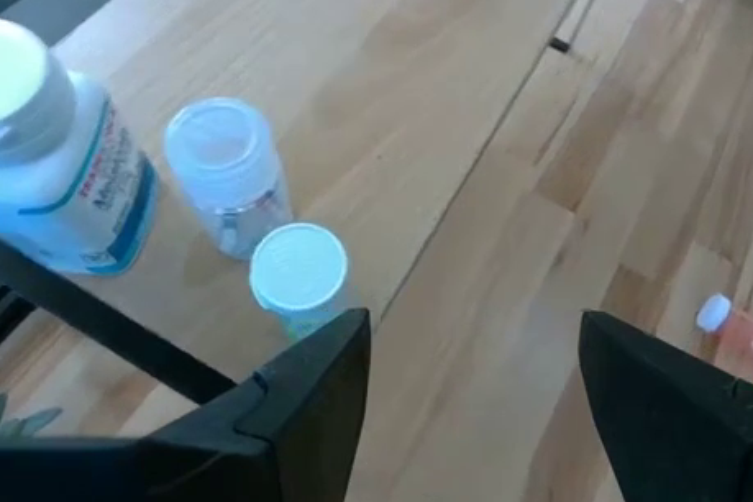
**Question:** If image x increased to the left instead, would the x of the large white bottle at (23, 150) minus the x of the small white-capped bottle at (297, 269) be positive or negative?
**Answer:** positive

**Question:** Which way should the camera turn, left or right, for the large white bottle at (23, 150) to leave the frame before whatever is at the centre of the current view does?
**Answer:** right

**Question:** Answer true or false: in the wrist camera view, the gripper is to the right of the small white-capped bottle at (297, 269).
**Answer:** true

